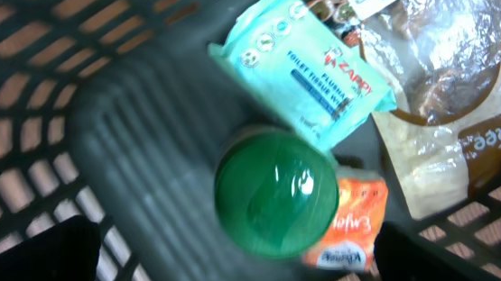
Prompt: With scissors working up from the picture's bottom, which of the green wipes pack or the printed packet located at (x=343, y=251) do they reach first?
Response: The printed packet

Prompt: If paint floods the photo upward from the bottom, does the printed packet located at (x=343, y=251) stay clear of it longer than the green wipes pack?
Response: No

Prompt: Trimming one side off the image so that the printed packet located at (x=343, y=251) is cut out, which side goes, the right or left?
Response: Right

